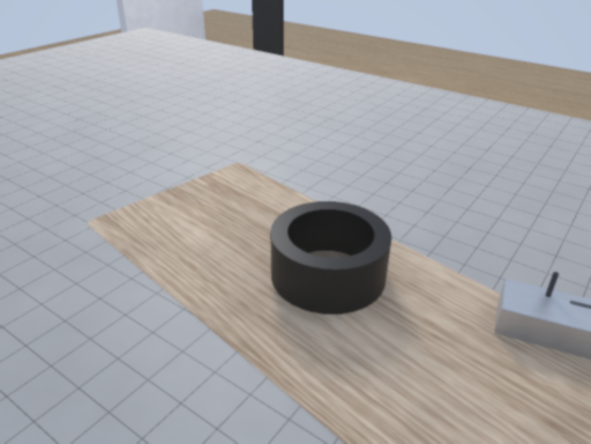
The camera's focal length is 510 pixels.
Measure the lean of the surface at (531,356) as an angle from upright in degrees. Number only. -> 90
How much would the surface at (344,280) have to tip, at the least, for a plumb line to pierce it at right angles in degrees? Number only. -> 90
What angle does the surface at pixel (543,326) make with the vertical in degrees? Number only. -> 1
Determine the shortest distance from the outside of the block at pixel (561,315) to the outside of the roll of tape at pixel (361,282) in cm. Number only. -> 9.5
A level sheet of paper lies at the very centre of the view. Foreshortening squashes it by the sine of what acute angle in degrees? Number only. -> 33
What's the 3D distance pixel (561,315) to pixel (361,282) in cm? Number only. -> 15.3
